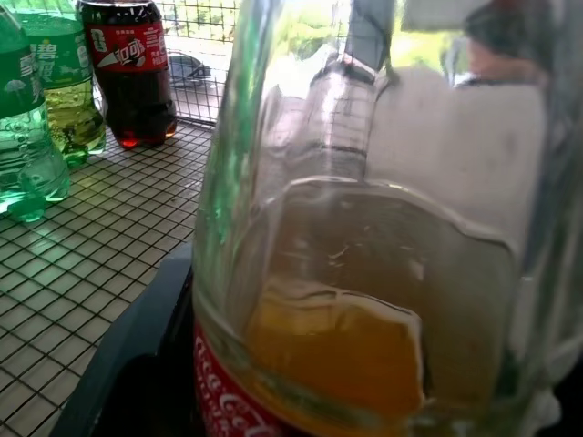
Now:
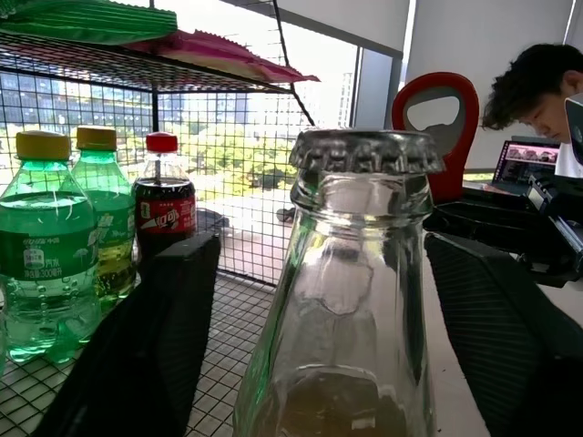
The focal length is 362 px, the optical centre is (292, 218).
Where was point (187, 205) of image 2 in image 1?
[152, 34]
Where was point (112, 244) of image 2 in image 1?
[63, 84]
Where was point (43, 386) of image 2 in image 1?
[13, 246]
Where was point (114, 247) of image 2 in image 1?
[67, 88]
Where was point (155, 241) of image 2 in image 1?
[119, 82]
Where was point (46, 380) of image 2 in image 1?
[16, 239]
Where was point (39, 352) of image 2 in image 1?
[4, 212]
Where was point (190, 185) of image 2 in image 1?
[154, 7]
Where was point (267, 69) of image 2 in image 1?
out of view
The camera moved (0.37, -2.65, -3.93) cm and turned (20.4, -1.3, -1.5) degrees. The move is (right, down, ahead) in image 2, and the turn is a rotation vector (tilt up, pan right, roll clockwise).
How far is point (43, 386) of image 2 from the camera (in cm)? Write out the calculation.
Same point in image 1: (13, 246)
Lens distortion: small
Corrected for the turn = (13, 246) rotated by (-20.4, 1.3, 1.5) degrees = (-2, 375)
Parallax in x = -2 − 43 = -45 px
Pixels from centre = -2 − 292 = -294 px
Depth = (focal length × move right − pixels from centre × move ahead) / parallax = (362 × 0.37 − (-294) × (-3.93)) / (-45) = (133.94 − 1155.42) / (-45) = -1021.48 / (-45) = 22.7 cm
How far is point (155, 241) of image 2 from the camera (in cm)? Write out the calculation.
Same point in image 1: (119, 82)
Lens distortion: small
Corrected for the turn = (119, 82) rotated by (-20.4, 1.3, 1.5) degrees = (142, 213)
Parallax in y = 213 − 241 = -28 px
Pixels from centre = 213 − 218 = -5 px
Depth = (focal length × move down − pixels from centre × move ahead) / parallax = (362 × (-2.65) − (-5) × (-3.93)) / (-28) = (-959.3 − 19.65) / (-28) = -978.95 / (-28) = 35.0 cm
